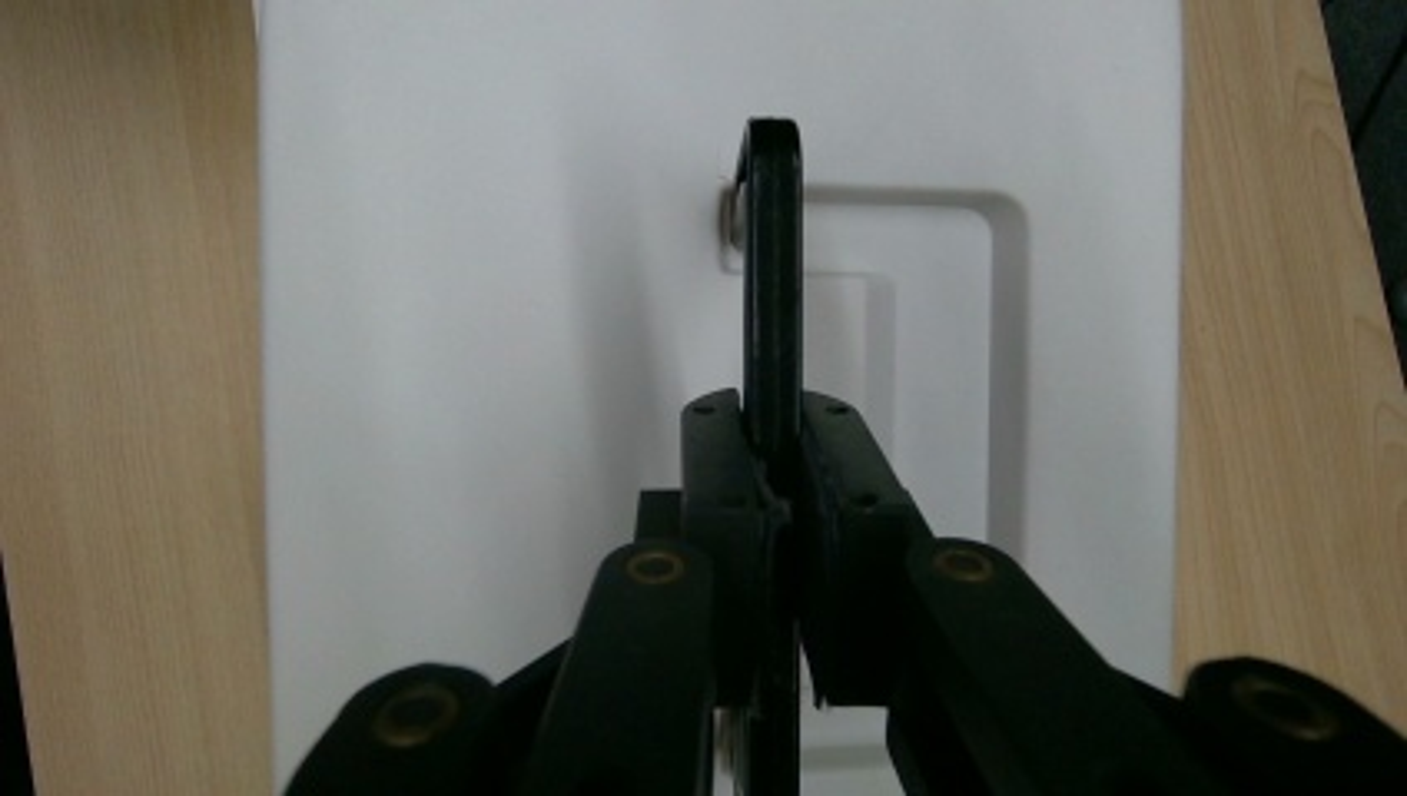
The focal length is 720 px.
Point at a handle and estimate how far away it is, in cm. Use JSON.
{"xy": [771, 283], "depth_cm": 9.0}
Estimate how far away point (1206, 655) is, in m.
0.316
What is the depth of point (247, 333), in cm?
27.7
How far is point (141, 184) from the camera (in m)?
0.277
